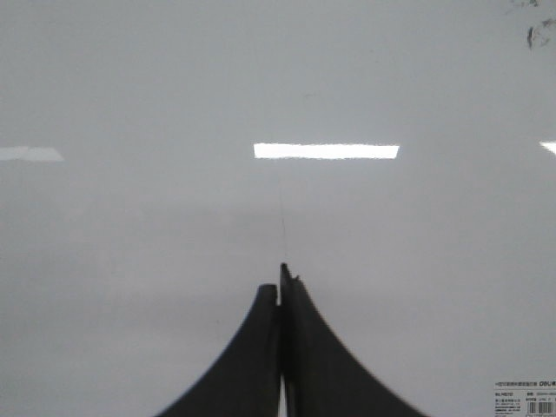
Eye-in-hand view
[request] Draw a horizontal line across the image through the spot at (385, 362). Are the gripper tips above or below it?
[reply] Above.
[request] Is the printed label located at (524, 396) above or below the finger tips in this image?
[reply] Below.
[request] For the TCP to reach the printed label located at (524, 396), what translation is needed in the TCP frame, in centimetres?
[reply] 16.5 cm right, 15.8 cm down and 13.0 cm forward.
